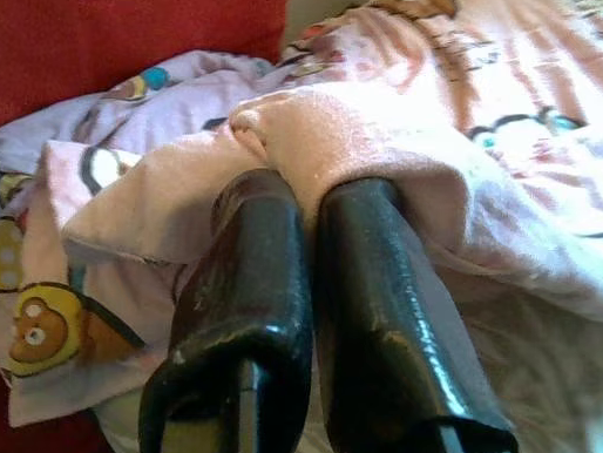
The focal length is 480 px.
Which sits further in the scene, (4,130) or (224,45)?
(224,45)

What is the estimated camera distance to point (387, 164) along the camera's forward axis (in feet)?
0.256

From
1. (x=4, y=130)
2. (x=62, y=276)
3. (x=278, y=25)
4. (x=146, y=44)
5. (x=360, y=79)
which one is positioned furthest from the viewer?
(x=278, y=25)

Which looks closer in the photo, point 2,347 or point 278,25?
point 2,347

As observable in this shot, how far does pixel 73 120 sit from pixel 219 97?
177mm

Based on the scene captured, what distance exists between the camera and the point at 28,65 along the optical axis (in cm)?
45.3

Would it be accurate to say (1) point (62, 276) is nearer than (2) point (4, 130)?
Yes

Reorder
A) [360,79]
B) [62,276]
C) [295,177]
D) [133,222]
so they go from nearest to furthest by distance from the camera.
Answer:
[295,177]
[133,222]
[62,276]
[360,79]

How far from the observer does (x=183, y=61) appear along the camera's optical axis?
0.622m

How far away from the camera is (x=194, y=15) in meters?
0.585

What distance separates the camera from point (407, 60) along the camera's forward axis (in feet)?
2.246

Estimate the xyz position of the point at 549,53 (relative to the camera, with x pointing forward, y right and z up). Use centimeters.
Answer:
(70.2, 37.0, 25.8)

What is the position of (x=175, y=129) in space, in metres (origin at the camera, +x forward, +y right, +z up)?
(0.505, -0.139, 0.106)

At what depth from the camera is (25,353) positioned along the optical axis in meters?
0.344

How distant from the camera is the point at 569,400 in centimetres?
37.7

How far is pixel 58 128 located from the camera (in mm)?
496

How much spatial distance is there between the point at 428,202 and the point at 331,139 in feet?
0.068

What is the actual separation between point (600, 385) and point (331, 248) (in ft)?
1.367

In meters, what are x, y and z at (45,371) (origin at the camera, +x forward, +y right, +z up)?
(0.359, -0.203, -0.114)

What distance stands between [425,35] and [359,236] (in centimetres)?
75.4

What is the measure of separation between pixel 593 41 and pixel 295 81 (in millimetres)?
462

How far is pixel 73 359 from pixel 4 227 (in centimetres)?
14.6

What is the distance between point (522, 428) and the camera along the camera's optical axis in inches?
14.31
